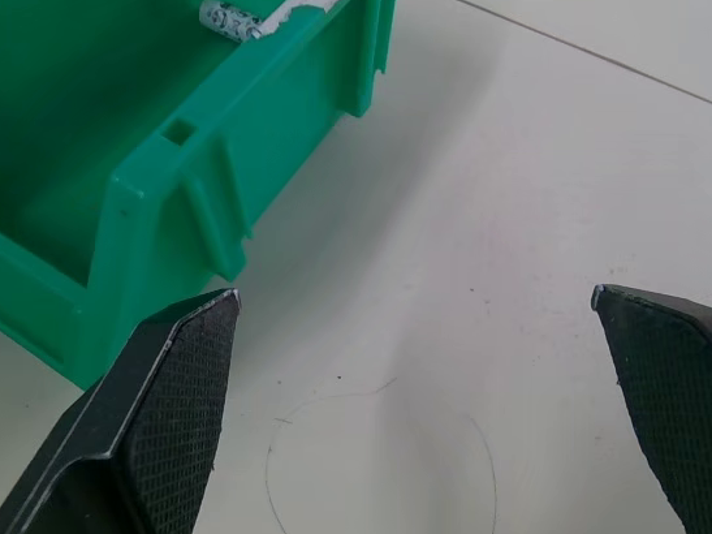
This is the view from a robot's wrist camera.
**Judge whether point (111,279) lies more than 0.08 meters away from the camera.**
Yes

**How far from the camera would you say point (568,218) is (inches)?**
About 8.3 inches.

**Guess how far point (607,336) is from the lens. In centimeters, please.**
Point (607,336) sits about 9.7 centimeters away.

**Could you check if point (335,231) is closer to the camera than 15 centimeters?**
No

